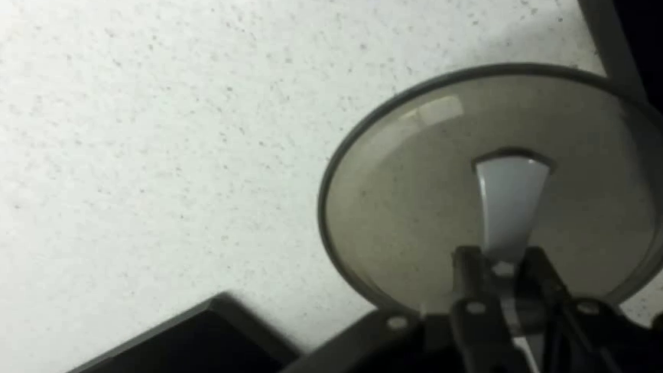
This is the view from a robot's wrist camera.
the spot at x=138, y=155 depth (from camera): 30 cm
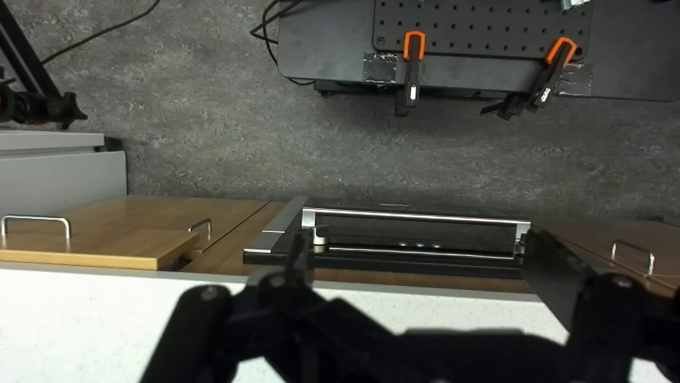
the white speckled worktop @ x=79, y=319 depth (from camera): 50 cm
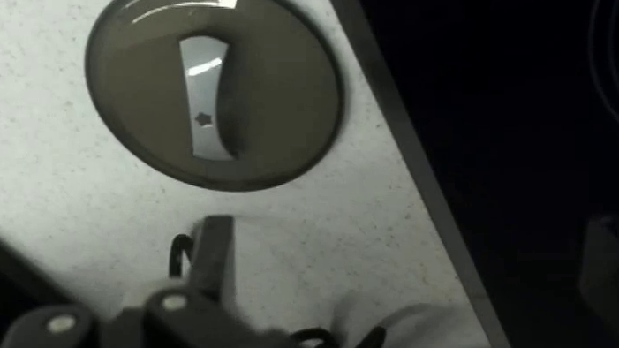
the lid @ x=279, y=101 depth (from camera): 27 cm
